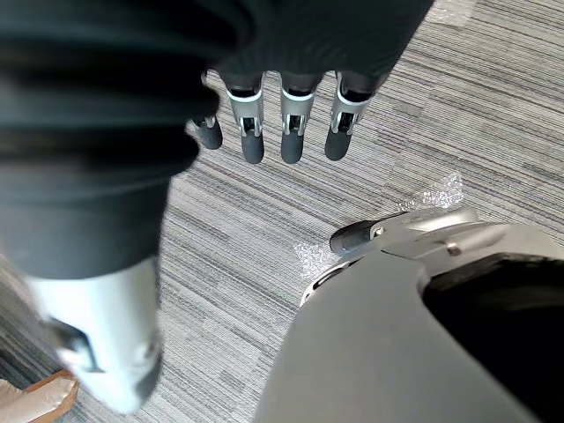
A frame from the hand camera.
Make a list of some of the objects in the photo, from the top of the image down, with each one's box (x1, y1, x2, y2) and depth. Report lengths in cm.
- clear plastic tape: [293, 172, 464, 284]; 60.5 cm
- brown cardboard box: [0, 370, 78, 423]; 63.1 cm

